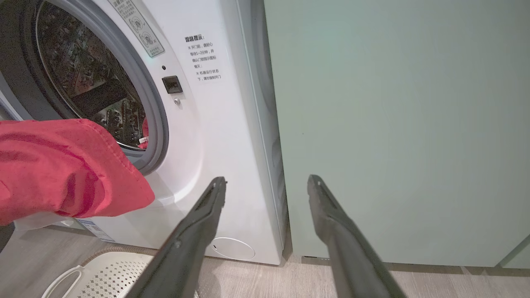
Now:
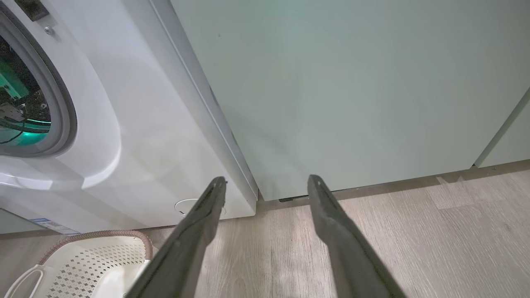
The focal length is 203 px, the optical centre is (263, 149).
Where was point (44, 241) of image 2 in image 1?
[74, 238]
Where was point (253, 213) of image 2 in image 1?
[278, 262]
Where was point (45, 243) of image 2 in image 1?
[75, 241]
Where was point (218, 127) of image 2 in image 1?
[274, 187]
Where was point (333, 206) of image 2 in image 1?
on the gripper
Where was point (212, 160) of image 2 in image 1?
[260, 211]
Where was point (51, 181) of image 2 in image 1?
hidden
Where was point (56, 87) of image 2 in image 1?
[162, 134]
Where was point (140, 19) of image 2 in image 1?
[250, 112]
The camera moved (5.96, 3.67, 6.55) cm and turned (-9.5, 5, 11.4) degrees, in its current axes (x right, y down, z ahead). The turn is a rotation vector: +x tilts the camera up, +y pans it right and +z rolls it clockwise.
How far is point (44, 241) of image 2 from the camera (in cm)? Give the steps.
Same point in image 1: (74, 238)
Lens distortion: too large to triangulate
Depth by eye: about 67.0 cm
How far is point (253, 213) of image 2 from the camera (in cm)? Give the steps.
Same point in image 1: (278, 262)
Lens distortion: small
With the camera's turn undone = (278, 262) rotated by (9.5, -5, -11.4) degrees = (277, 218)
Disparity in x = 277 - 253 = 24 px
Pixels from centre = 277 - 263 = 14 px
Depth = (focal length * move right - pixels from centre * move ahead) / disparity = (203 * 5.96 - 14 * 6.55) / 24 = (1209.88 - 91.7) / 24 = 1118.18 / 24 = 46.6 cm
